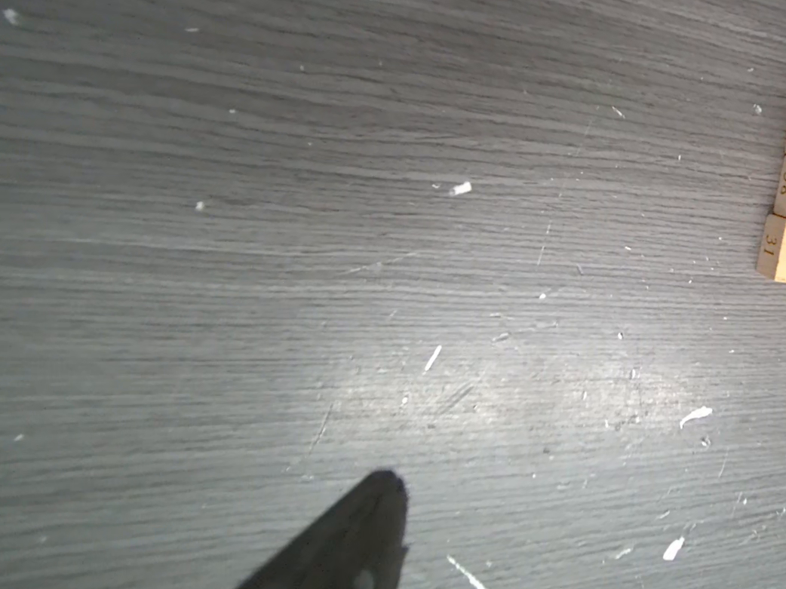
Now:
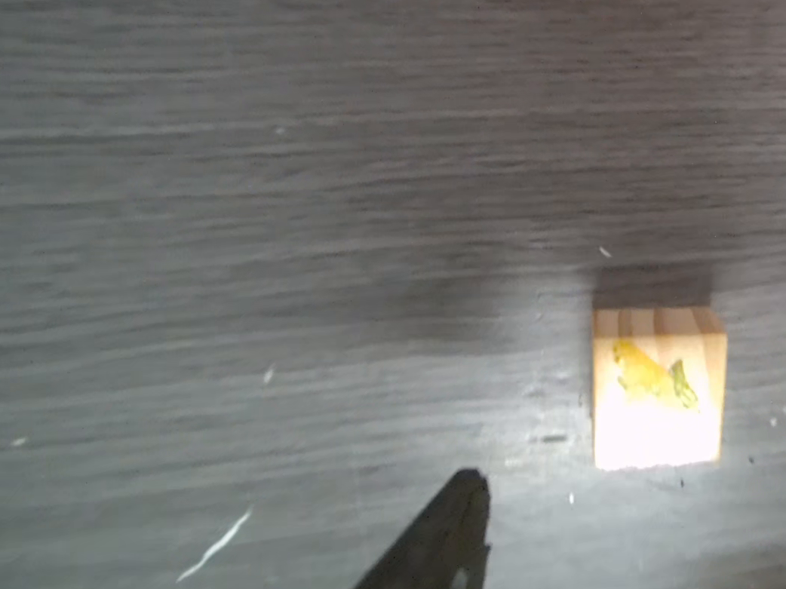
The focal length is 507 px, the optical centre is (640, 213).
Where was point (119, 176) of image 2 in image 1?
out of view
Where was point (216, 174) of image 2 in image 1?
out of view
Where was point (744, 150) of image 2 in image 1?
out of view
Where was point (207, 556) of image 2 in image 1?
out of view
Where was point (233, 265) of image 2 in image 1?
out of view
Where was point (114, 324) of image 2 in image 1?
out of view
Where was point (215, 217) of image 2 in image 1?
out of view
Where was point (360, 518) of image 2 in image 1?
out of view
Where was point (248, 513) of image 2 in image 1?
out of view
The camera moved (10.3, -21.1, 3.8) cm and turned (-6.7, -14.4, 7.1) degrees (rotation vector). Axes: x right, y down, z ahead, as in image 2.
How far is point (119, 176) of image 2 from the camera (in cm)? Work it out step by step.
Match in image 1: out of view, so can't triangulate
Depth ≈ 9.9 cm
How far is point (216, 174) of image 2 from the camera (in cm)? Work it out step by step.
Match in image 1: out of view, so can't triangulate
Depth ≈ 10.2 cm
